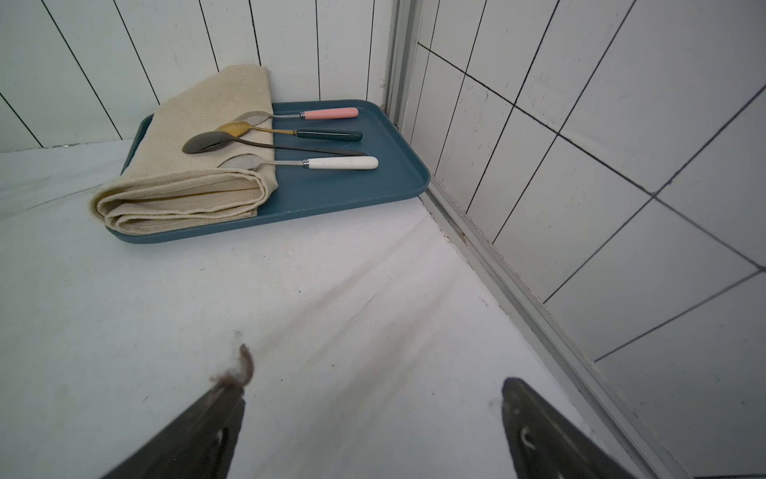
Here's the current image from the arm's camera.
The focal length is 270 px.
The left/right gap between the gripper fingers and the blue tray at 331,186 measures 5cm to the left.
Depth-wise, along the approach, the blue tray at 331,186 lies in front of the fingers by 23cm.
